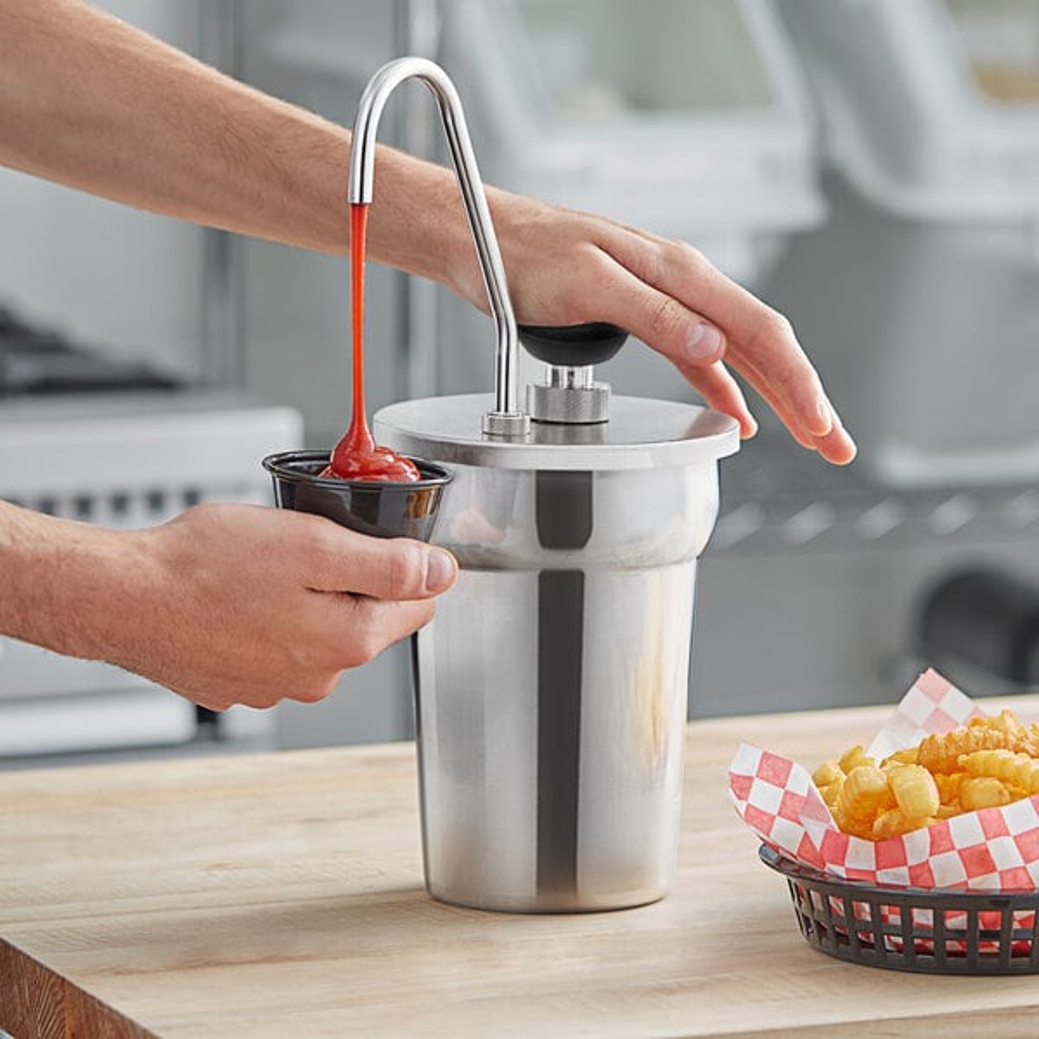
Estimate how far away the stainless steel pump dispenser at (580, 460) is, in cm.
196.5
